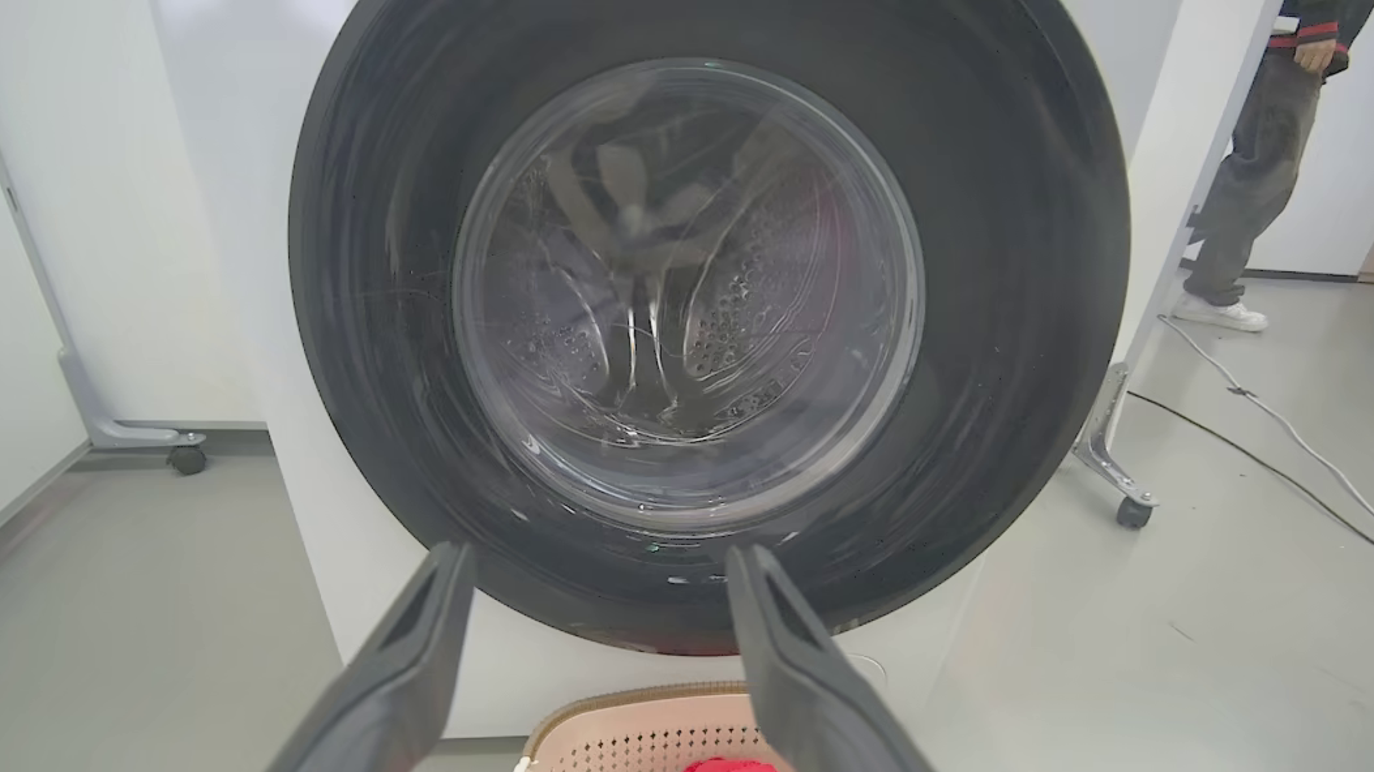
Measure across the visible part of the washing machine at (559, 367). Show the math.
True size ~ 52.0 cm
Opposite edges: (252, 367), (1105, 367)
Size in pixels = 1105 - 252 = 853 px
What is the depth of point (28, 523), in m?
0.925
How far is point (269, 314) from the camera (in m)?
0.418
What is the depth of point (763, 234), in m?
0.422
